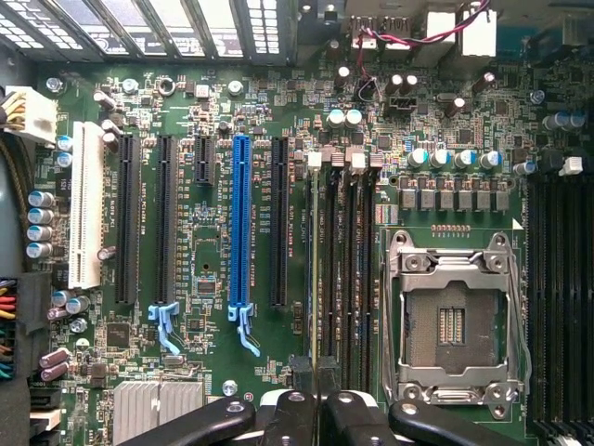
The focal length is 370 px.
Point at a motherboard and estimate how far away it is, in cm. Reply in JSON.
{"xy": [252, 220], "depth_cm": 20.2}
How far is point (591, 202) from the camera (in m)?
0.204
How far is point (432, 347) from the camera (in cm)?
19.9
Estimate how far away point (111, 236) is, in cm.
20.0
